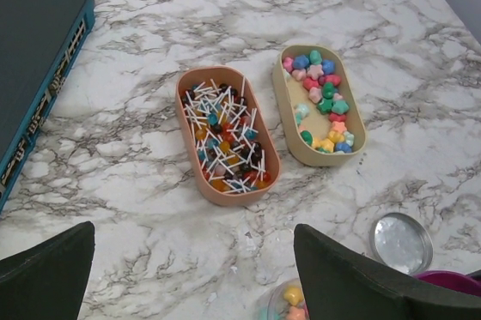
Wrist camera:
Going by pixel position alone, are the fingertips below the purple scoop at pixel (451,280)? No.
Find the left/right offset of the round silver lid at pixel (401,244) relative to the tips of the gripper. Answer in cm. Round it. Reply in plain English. Centering the tool tip on the round silver lid at pixel (401,244) calls for a sideways translation of 26 cm right.
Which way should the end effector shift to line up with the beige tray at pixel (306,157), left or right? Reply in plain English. Relative to my fingers, the beige tray at pixel (306,157) is on my right.
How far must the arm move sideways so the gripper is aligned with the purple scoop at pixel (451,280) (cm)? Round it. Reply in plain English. Seen from the wrist camera, the purple scoop at pixel (451,280) is offset from the fingertips by 20 cm right.
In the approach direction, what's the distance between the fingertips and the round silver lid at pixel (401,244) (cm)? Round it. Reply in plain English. The remaining forward travel before the fingers are even with the round silver lid at pixel (401,244) is 15 cm.
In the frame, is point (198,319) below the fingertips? Yes.
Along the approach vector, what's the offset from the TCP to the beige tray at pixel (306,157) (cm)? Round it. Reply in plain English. Depth-wise, along the approach, the beige tray at pixel (306,157) lies in front of the fingers by 24 cm.
